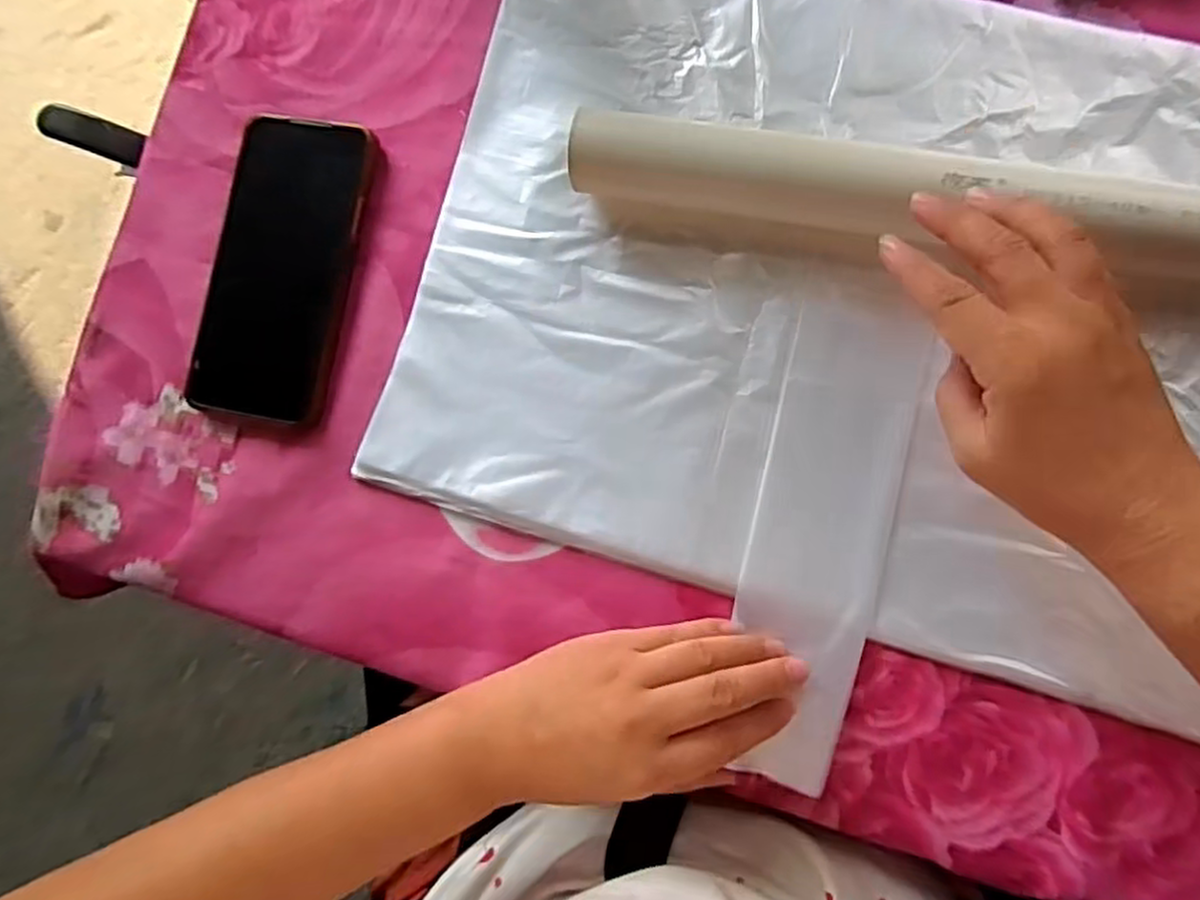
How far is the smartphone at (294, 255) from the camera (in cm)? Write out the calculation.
Edges: (317, 121), (248, 423)
True size across the line of sight: about 16.9 cm
Size in pixels = sqrt((317 - 248)^2 + (423 - 121)^2) = 310 px
Focal length: about 720 px
Depth = focal length * true size / size in pixels = 720 * 16.9 / 310 = 39.3 cm
